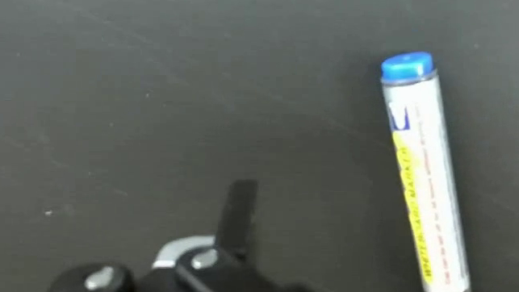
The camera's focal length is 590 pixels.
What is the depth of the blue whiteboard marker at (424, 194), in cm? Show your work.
True size: about 1.8 cm
Edges: (404, 198), (455, 189)
Size in pixels = sqrt((455 - 404)^2 + (198 - 189)^2) = 52 px
Depth = focal length * true size / size in pixels = 590 * 1.8 / 52 = 20.4 cm
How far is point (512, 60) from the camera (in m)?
0.207
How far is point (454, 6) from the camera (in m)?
0.203
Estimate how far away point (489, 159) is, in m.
0.219
